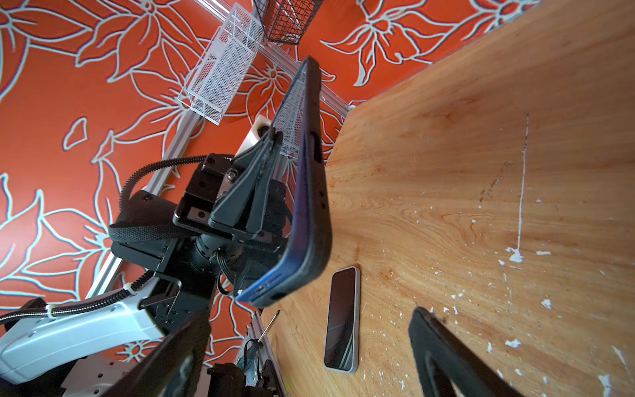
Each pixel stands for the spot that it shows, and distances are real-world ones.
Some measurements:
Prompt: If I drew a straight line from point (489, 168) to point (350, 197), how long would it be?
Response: ~0.295 m.

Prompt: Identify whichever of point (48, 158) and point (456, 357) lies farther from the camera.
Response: Point (48, 158).

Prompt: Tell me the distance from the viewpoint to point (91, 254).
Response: ~0.568 m.

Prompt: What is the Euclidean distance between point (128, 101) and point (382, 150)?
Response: ~0.670 m.

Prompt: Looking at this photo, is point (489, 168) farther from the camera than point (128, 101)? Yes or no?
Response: No.

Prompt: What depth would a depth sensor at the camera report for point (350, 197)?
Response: ~0.549 m.

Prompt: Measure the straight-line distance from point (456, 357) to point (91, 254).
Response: ~0.791 m.

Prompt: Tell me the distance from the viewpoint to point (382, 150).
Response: ~0.517 m.

